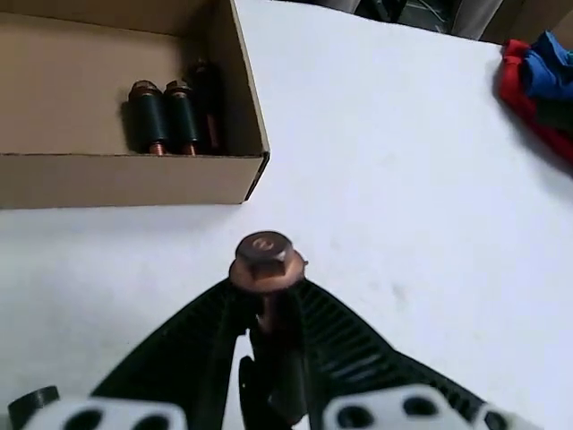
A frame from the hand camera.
> Say the depth of the bolt @ (263, 261).
[A] 115 mm
[B] 242 mm
[A] 115 mm
> Need the farther of the surface at (131, 41) and the surface at (387, 28) from the camera.
[A] the surface at (387, 28)
[B] the surface at (131, 41)
[A] the surface at (387, 28)
> Roughly how much farther back than the surface at (64, 88) is the surface at (569, 182)?
[A] 231 mm
[B] 142 mm
[B] 142 mm
> If I drew a straight line from the bolt @ (263, 261) to the surface at (175, 389), how long would it be?
[A] 43 mm
[B] 20 mm
[A] 43 mm
> Depth to the surface at (175, 389), please.
[A] 83 mm
[B] 27 mm
[C] 47 mm
[D] 145 mm
[A] 83 mm
> How far is the surface at (442, 143) from where the picture was taken?
[A] 248 mm
[B] 364 mm
[B] 364 mm
> From where this photo was taken, how far away is the surface at (96, 227)?
[A] 125 mm
[B] 401 mm
[C] 70 mm
[D] 224 mm
[D] 224 mm
> Based on this photo, what's the distance between the surface at (442, 143) and the surface at (131, 41)?
[A] 743 mm
[B] 448 mm
[C] 270 mm
[C] 270 mm
